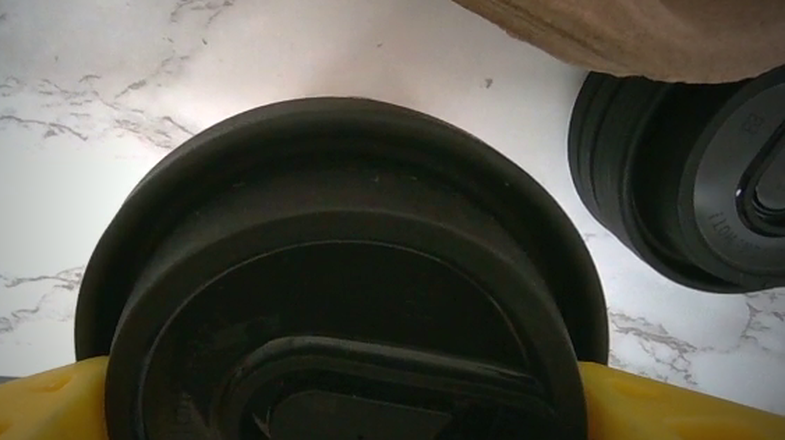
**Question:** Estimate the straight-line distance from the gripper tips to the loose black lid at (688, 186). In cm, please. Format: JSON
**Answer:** {"value_cm": 11.6}

